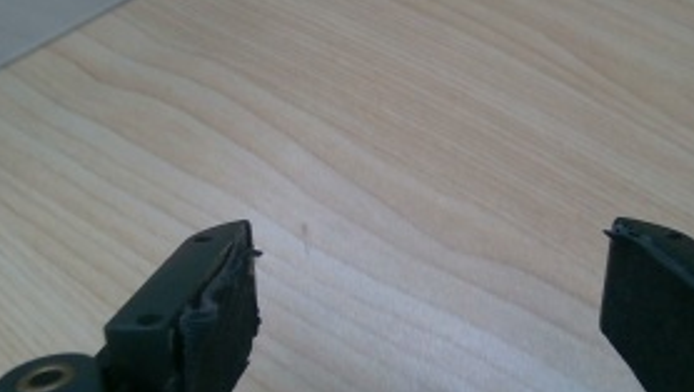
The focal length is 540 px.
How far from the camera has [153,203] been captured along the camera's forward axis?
16.3 cm

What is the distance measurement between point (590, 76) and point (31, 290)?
0.646 ft

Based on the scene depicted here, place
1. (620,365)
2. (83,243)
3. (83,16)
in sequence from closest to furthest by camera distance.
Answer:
(620,365)
(83,243)
(83,16)

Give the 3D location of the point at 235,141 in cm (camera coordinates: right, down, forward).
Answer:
(-3.5, -1.7, 17.8)

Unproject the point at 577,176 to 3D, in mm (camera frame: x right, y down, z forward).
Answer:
(75, -6, 171)

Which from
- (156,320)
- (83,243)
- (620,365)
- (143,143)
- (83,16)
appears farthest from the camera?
(83,16)

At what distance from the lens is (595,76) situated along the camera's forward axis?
0.664 feet

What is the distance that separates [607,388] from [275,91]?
0.139 meters

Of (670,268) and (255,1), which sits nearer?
(670,268)

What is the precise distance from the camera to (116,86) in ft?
0.634

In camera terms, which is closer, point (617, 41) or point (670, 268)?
point (670, 268)

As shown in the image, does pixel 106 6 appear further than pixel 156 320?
Yes

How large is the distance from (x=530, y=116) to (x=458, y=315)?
83 millimetres

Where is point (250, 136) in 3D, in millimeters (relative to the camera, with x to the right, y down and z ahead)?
(-31, -19, 180)

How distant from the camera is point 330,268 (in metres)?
0.150

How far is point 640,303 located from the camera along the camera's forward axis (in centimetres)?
8.2

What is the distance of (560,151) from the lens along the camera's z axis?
17.8 centimetres

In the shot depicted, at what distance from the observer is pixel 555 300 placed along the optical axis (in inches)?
5.67

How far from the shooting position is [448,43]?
0.213 meters

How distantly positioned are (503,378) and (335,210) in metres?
0.066

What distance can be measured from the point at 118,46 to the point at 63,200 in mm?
72

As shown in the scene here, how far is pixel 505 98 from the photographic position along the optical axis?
7.62 inches

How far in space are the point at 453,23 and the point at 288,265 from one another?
12.8cm
